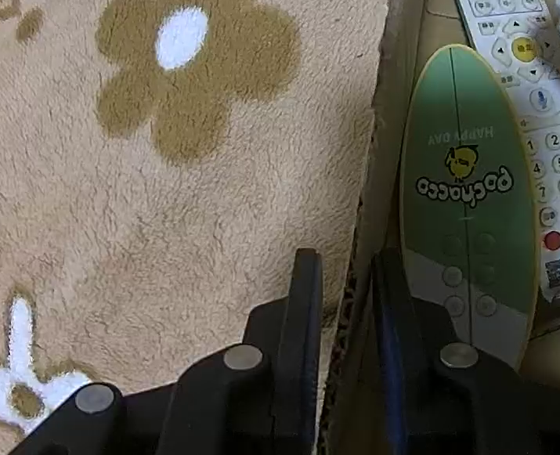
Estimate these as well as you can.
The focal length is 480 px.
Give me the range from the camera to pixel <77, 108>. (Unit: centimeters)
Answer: Close to 23.4 cm.
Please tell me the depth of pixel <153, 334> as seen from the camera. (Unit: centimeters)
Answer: Depth: 21.1 cm.
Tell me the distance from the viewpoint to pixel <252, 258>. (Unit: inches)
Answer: About 8.0 in from the camera.
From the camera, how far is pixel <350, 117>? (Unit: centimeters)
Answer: Pixel <350, 117> sits about 19.7 cm away.
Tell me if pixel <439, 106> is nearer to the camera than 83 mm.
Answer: No.
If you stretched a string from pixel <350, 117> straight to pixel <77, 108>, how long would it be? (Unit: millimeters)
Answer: Close to 143 mm.
